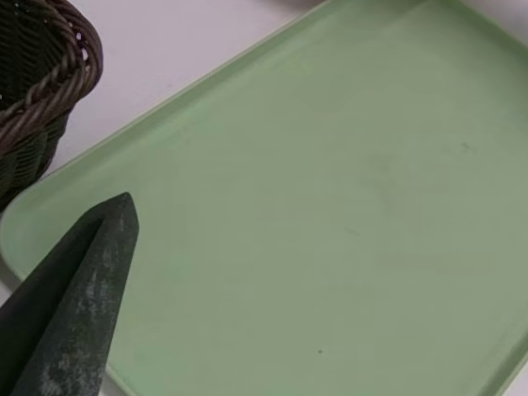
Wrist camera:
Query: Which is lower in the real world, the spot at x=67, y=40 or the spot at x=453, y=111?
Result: The spot at x=453, y=111.
